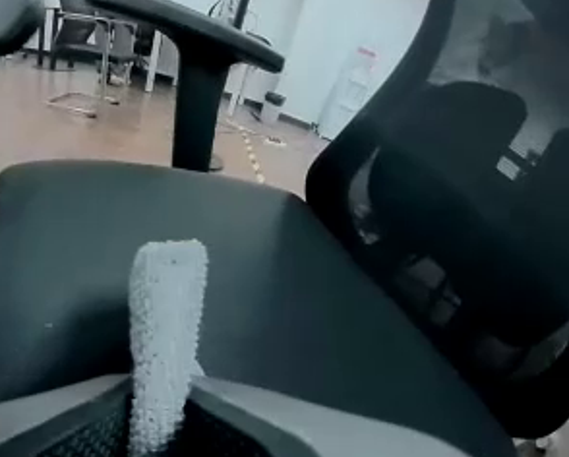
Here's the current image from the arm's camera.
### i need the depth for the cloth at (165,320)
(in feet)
Approximately 0.3 feet.

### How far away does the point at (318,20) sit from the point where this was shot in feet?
Approximately 9.8 feet.

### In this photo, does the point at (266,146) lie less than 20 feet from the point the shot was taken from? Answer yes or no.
Yes.

